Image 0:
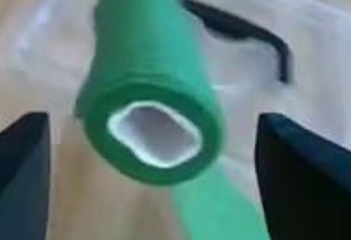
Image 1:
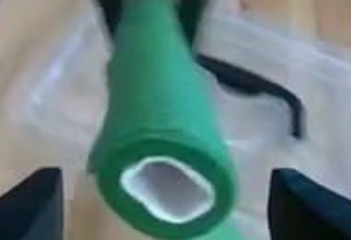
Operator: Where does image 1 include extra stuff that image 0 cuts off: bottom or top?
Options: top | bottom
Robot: top
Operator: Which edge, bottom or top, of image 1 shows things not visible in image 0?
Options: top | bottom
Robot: top
